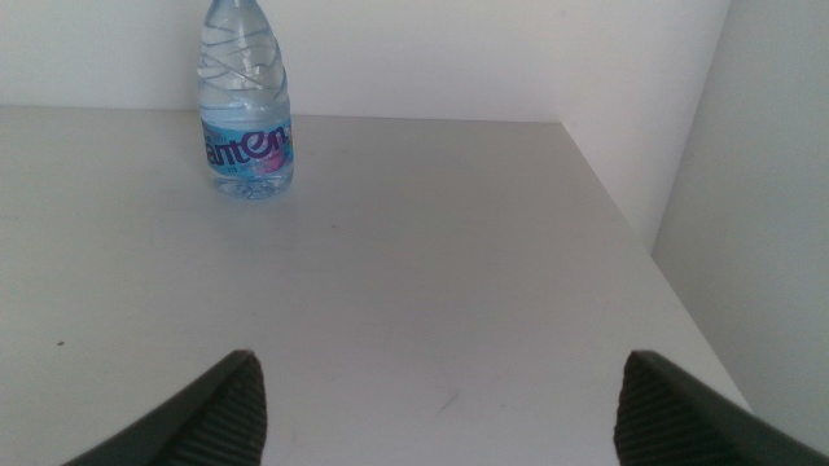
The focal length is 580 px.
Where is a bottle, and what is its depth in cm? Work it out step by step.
Location: (242, 79)
Edge pixels: (198, 102), (287, 95)
Size in the image = sqrt((287 - 198)^2 + (102 - 95)^2) = 89 px
Physical size ≈ 6.6 cm
Distance = focal length * physical size / size in the image = 580 * 6.6 / 89 = 43.0 cm
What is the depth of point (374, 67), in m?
0.611
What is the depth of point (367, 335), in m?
0.342
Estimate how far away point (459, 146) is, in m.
0.599
